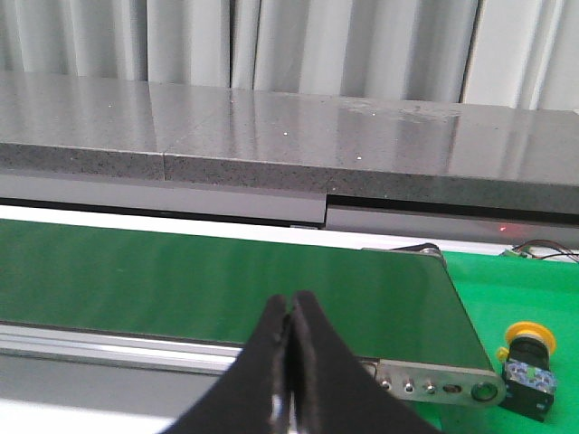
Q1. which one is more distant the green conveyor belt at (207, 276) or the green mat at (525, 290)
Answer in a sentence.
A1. Comparing the green conveyor belt at (207, 276) with the green mat at (525, 290), the object at greater depth is the green mat.

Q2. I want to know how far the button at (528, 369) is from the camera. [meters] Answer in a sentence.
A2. From the viewpoint of this photo, the button at (528, 369) is 0.345 m away.

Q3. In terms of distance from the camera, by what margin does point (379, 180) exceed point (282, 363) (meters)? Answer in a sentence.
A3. With point (282, 363) set to zero depth, point (379, 180) sits at 0.496 m.

